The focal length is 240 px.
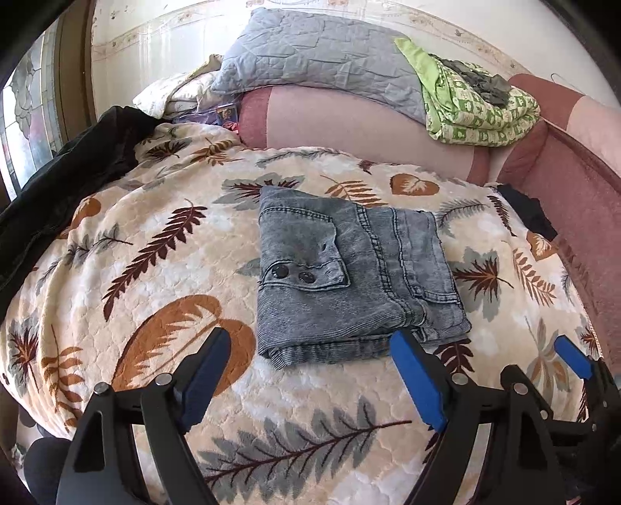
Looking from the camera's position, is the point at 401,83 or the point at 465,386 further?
the point at 401,83

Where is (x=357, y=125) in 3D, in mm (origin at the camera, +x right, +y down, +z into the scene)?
(126, -369, 536)

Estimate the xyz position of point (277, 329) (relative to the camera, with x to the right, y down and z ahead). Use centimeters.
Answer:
(-2.4, 4.7, 17.3)

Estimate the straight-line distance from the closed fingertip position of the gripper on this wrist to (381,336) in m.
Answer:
0.086

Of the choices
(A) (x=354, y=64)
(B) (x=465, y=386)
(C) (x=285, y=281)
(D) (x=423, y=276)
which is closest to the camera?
(B) (x=465, y=386)

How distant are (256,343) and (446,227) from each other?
368 mm

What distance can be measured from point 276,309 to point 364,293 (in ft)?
0.261

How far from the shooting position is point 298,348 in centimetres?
17.1

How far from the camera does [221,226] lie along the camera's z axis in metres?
0.310

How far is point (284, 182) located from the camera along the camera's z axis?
414mm

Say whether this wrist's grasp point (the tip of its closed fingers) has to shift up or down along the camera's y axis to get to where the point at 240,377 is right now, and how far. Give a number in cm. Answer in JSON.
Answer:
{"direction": "down", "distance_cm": 5.8}

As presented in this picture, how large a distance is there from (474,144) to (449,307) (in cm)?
55.1

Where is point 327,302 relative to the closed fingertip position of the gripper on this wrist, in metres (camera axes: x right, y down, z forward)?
(0.015, -0.005, 0.061)

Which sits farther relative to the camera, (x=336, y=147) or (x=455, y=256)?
(x=336, y=147)

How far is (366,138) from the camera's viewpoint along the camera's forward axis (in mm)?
552

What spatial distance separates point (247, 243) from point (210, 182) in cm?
19.7

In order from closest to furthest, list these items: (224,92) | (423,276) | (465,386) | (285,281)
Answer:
(465,386) < (285,281) < (423,276) < (224,92)

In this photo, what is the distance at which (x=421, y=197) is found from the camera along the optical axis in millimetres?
436

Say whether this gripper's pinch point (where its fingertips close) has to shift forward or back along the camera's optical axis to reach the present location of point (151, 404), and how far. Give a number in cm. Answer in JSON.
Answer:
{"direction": "back", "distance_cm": 7.6}

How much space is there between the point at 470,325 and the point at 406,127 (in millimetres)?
541

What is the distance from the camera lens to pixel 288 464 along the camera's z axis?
0.438 ft

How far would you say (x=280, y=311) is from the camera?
0.180 metres

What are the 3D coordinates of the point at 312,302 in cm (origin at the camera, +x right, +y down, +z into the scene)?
(0.2, 2.8, 18.9)

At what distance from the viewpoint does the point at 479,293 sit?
0.273 metres

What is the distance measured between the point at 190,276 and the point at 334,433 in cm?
21.6

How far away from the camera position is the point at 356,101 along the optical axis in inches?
20.03

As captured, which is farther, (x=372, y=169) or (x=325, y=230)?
(x=372, y=169)
